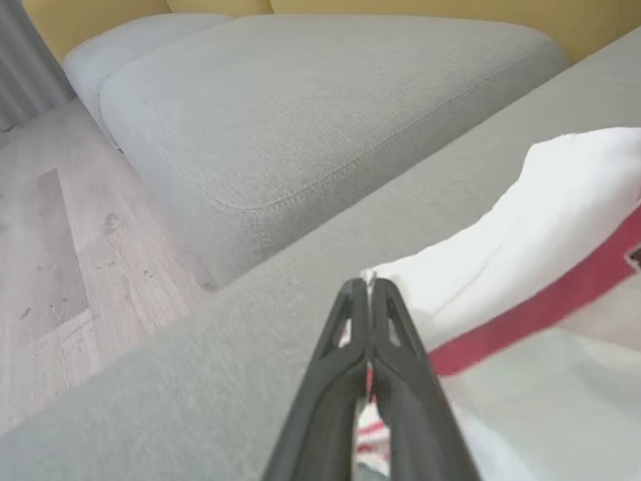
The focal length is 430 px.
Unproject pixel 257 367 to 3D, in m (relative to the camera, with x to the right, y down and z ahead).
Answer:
(-0.032, 0.065, 0.218)

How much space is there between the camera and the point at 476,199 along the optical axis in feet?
0.876

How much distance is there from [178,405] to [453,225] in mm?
182

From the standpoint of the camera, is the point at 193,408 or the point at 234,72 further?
the point at 234,72

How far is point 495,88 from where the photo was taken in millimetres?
512

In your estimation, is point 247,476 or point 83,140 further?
point 83,140

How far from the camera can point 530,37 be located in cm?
56.6

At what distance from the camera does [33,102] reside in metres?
3.006

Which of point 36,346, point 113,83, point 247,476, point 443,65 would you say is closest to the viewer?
point 247,476

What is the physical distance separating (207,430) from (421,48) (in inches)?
22.25

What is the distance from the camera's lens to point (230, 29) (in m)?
1.129

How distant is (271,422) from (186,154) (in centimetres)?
47.6

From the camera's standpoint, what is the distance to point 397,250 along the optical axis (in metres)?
0.252

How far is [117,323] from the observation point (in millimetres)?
934

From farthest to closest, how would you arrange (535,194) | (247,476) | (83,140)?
(83,140) → (247,476) → (535,194)

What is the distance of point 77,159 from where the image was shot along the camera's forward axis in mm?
1955

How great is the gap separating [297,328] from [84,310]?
0.947m

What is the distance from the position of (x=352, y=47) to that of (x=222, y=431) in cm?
61.1

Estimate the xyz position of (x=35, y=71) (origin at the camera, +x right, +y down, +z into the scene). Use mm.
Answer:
(-1847, -1096, 2957)

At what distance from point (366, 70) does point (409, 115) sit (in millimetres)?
126

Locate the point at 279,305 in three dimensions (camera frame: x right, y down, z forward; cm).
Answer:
(-2.4, 3.9, 25.5)

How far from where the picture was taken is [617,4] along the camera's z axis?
0.546 m

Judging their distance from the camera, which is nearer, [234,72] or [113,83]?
[234,72]
